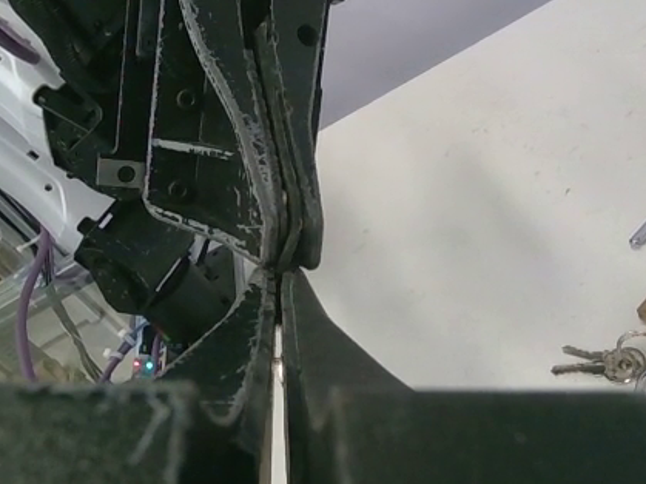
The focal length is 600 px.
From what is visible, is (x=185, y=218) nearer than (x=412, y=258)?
Yes

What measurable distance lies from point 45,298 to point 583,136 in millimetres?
694

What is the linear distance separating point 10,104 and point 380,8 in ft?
1.628

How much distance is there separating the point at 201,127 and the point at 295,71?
0.038 metres

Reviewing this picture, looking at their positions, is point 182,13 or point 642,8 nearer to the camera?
point 182,13

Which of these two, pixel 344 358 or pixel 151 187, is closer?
pixel 344 358

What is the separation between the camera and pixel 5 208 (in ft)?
2.385

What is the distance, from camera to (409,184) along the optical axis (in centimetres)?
54.6

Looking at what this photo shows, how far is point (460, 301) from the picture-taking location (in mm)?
421

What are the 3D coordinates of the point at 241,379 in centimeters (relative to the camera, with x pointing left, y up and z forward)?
(1.1, -1.8, 8.1)

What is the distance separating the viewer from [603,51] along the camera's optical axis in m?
0.545

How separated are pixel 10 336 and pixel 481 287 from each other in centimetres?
70.1

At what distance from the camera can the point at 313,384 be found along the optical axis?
0.078 m

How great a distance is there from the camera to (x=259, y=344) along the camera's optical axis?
0.314 feet

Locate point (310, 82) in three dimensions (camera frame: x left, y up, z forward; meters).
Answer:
(0.004, 0.047, 0.174)

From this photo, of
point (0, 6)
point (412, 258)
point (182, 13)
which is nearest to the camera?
point (182, 13)

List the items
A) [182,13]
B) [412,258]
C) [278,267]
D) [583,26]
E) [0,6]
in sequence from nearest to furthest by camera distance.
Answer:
[278,267]
[182,13]
[0,6]
[412,258]
[583,26]

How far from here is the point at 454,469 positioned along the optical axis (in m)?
0.033

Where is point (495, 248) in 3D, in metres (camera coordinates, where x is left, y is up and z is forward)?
(-0.123, -0.005, 0.439)

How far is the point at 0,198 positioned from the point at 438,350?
0.588 metres

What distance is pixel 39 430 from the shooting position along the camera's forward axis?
0.106ft

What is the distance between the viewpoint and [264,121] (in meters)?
0.158

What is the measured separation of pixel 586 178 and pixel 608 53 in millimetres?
167
